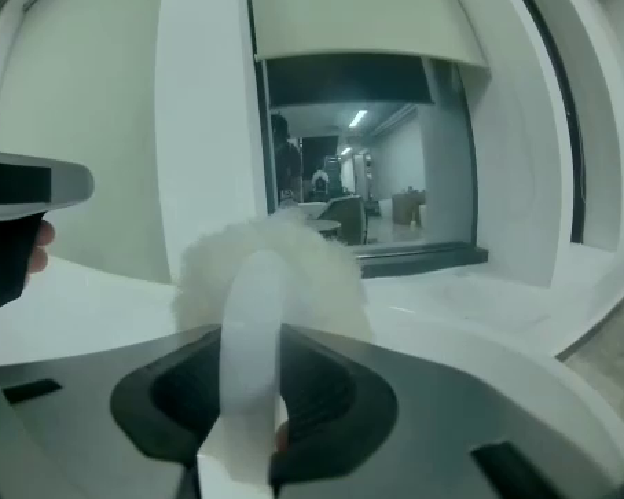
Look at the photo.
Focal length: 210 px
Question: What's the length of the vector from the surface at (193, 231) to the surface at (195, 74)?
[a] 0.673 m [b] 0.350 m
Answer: [b]

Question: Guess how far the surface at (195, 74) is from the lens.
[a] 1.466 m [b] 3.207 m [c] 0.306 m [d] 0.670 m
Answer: [c]

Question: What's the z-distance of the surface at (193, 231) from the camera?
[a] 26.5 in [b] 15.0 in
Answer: [b]

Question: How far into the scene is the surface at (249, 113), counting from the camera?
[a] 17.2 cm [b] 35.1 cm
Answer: [b]

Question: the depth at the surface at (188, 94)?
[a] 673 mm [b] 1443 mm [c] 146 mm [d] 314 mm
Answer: [d]

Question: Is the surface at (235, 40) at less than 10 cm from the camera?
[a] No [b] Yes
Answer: [a]

